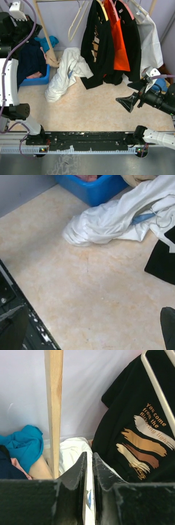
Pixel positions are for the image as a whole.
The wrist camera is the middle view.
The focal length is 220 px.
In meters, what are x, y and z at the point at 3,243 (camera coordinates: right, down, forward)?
(-0.288, -0.065, 0.783)

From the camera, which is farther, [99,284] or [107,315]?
[99,284]

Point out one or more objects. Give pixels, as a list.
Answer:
- thin wire hook (159, 223)

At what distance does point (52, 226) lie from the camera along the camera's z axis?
78.8 cm

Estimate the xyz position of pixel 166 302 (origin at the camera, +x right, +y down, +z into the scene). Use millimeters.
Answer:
(206, 105, 563)

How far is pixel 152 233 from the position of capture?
698 millimetres

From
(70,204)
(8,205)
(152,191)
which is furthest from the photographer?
(8,205)

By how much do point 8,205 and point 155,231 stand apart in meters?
0.579

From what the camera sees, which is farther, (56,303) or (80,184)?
(80,184)

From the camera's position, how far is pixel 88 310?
0.590 metres

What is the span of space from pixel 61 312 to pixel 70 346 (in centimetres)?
9.7

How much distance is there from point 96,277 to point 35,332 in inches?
8.75

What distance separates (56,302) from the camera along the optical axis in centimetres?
62.0

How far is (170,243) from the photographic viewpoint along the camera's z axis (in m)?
0.633

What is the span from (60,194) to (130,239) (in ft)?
1.170

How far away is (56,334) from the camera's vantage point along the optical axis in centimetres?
56.6

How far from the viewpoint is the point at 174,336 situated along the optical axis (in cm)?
11.8

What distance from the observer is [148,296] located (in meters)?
0.582
